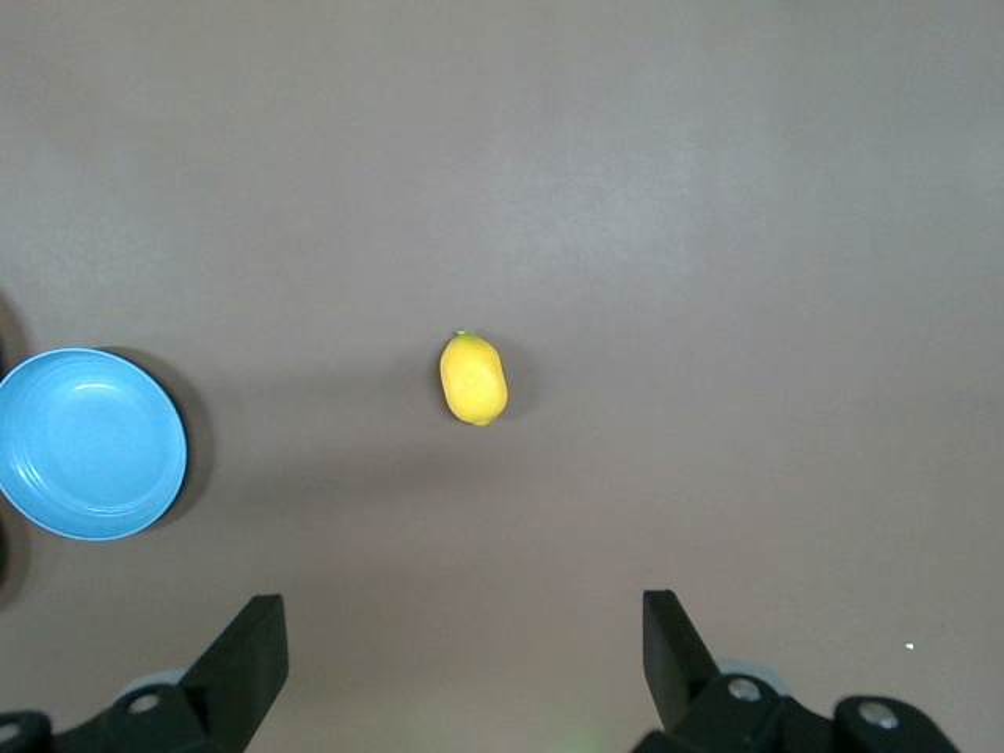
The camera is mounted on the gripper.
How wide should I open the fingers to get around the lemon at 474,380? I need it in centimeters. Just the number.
6.1
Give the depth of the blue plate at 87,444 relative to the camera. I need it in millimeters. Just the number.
611
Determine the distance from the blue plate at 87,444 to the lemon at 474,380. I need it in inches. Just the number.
16.1
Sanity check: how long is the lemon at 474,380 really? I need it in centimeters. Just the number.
9.0
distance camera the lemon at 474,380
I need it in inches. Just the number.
21.5
